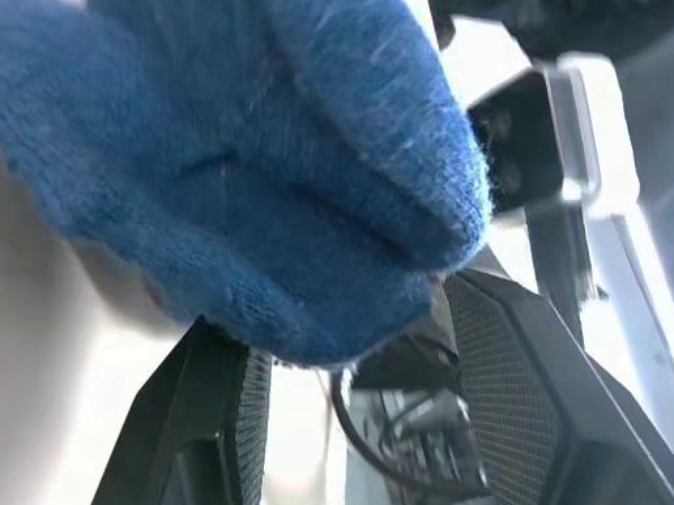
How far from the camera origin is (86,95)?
74 mm

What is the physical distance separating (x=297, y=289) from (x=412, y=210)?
2.0 centimetres

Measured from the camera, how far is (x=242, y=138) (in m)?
0.070

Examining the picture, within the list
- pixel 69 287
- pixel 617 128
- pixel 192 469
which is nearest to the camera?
pixel 192 469

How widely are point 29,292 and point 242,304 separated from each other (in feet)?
0.121

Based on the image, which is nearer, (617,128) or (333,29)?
(333,29)

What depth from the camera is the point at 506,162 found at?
156mm

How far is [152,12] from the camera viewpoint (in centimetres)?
6.7

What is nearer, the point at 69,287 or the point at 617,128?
the point at 69,287

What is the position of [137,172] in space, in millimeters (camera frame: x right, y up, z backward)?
(-28, 11, -72)

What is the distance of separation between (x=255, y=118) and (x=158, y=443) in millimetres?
43

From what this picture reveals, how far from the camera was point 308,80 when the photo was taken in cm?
6.4

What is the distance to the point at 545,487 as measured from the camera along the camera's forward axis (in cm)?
6.5

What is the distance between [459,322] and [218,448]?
54mm

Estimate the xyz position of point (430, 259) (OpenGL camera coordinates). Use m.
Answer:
(0.013, -0.001, -0.072)

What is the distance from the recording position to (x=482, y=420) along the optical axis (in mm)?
84

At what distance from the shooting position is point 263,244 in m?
0.074

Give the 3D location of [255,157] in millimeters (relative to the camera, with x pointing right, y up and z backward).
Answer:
(-11, 13, -70)

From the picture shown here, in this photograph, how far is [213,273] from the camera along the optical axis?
0.232 feet

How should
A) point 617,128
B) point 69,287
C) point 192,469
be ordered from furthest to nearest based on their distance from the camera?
point 617,128, point 69,287, point 192,469

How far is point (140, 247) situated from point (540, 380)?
0.183ft

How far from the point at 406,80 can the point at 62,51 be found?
51 millimetres

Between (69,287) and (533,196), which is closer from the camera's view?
(69,287)
